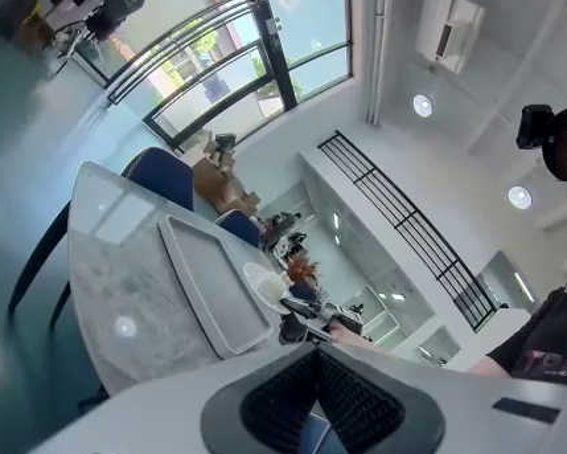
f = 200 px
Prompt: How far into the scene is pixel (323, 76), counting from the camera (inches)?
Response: ~157.1 in

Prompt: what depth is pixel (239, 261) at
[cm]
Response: ~88.1 cm

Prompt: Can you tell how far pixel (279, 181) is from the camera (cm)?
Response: ~575.3 cm

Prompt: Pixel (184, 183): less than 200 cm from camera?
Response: yes

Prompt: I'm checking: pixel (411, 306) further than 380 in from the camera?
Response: no

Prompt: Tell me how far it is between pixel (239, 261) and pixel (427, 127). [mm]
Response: ~6147 mm

